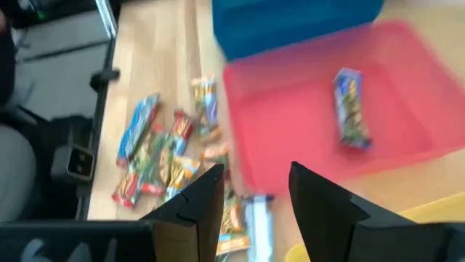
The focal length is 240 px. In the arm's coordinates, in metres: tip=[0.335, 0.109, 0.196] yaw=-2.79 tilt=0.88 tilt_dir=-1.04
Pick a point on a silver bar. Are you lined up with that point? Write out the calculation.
Silver bar: pixel (254, 217)
Where the gripper would land if lowered vertically: (277, 226)
Error right in the image ≈ -0.025 m
Error up in the image ≈ 0.007 m
Image right, in the arm's axes = (cos(yaw), sin(yaw)) = (cos(-2.79), sin(-2.79)) = (-0.939, -0.344)
Image up, in the arm's axes = (-sin(yaw), cos(yaw)) = (0.344, -0.939)
Move = error right × image right + error up × image up = -0.025 × (-0.939, -0.344) + 0.007 × (0.344, -0.939) = (0.026, 0.002) m
Goal = tip + move = (0.335, 0.109) + (0.026, 0.002) = (0.361, 0.111) m
Distance to move = √(0.026² + 0.002²) = 0.026 m
Lined up (within 0.02 m)? 0.026 ≥ 0.02, so no
